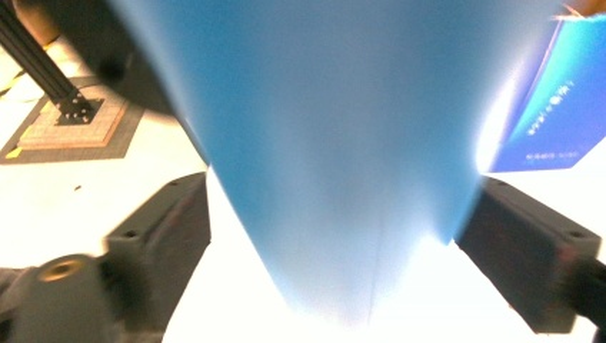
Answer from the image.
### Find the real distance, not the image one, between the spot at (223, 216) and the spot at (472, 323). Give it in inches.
Approximately 9.2 inches.

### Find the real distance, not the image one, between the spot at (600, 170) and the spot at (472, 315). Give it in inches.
Approximately 8.3 inches.

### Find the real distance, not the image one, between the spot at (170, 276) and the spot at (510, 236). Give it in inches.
Approximately 3.1 inches.

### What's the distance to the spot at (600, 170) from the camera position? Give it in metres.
Close to 0.307 metres.

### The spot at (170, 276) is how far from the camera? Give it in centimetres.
Close to 7.4 centimetres.

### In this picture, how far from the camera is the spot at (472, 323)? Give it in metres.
Its depth is about 0.235 metres.

